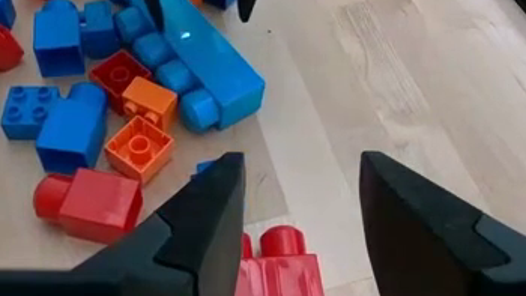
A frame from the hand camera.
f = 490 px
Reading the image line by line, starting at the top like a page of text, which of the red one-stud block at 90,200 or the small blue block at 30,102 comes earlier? the small blue block
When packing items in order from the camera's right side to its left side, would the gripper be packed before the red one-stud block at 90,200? yes
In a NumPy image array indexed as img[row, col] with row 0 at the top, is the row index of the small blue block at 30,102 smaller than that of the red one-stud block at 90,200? yes
